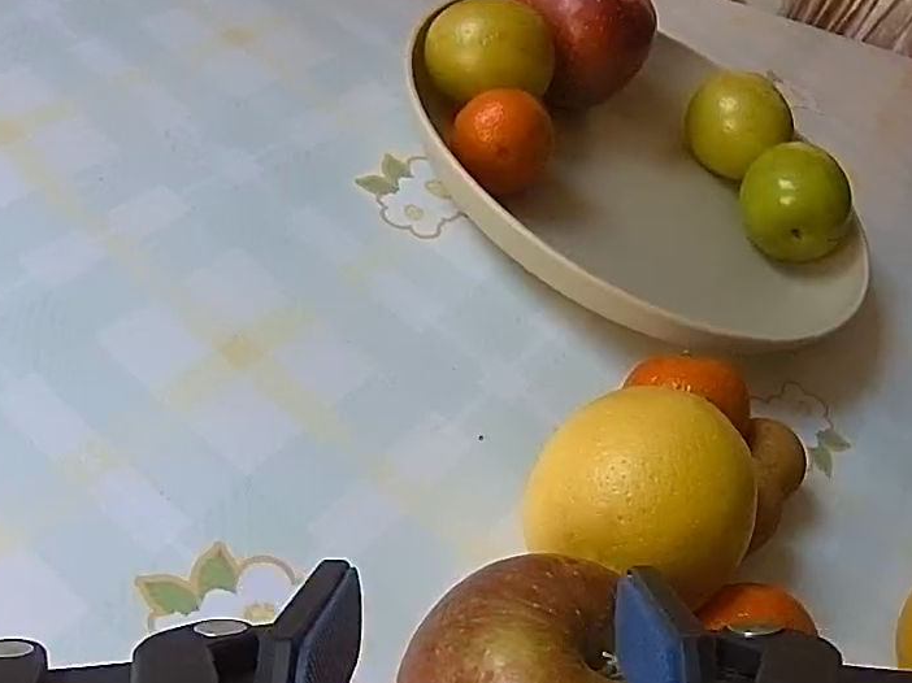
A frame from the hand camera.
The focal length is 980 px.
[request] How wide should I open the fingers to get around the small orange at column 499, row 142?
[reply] 3.3 centimetres.
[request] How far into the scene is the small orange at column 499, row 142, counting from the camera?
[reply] 31.1 centimetres.
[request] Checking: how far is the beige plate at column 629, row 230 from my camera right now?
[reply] 35.0 centimetres.
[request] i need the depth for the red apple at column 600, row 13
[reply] 34.9 centimetres.
